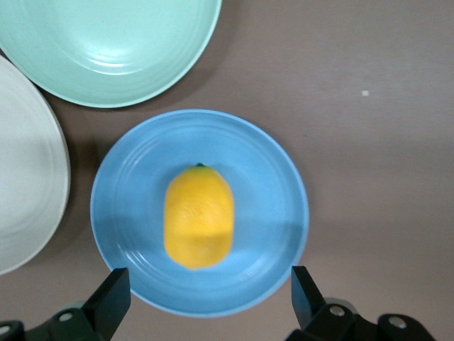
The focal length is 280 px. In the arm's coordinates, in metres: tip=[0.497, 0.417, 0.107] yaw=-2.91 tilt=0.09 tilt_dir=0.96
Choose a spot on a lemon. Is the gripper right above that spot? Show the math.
Lemon: pixel (199, 209)
Going straight down, the gripper lands at: (218, 235)
Gap right in the picture ≈ -0.015 m
Gap up in the picture ≈ 0.021 m
Picture right, in the arm's axes = (cos(yaw), sin(yaw)) = (cos(-2.91), sin(-2.91)) = (-0.973, -0.230)
Picture up, in the arm's axes = (-sin(yaw), cos(yaw)) = (0.230, -0.973)
Move = gap right × picture right + gap up × picture up = -0.015 × (-0.973, -0.230) + 0.021 × (0.230, -0.973) = (0.019, -0.017) m
New position = tip + move = (0.497, 0.417) + (0.019, -0.017) = (0.516, 0.400) m
Distance to move = √(0.019² + (-0.017)²) = 0.025 m
Lined up (within 0.02 m)? 0.025 ≥ 0.02, so no
